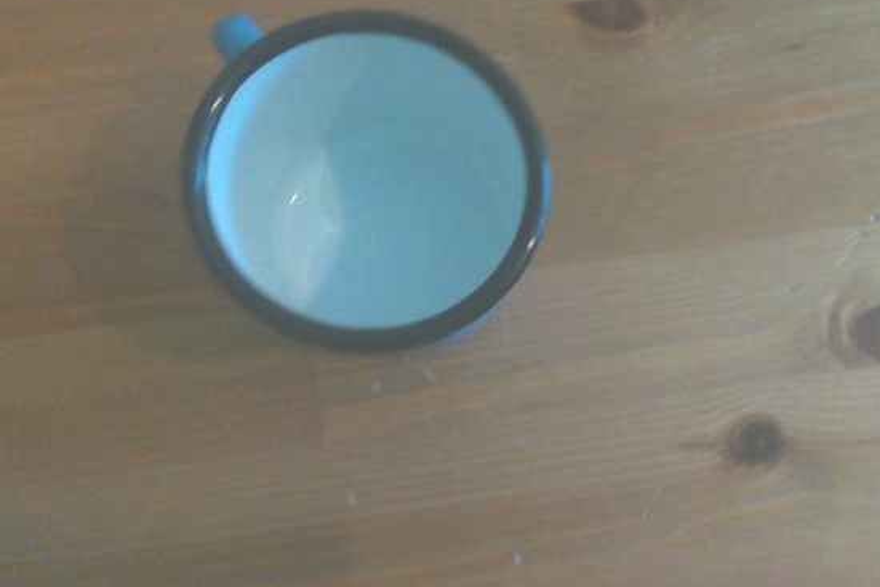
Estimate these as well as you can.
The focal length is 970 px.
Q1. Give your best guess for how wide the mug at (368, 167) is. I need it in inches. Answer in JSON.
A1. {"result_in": 3.9}

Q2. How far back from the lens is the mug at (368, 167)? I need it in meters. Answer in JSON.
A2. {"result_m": 0.309}

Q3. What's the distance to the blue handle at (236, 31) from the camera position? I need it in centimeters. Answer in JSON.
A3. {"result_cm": 29.3}

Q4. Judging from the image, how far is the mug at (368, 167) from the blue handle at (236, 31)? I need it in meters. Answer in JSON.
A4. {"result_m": 0.057}

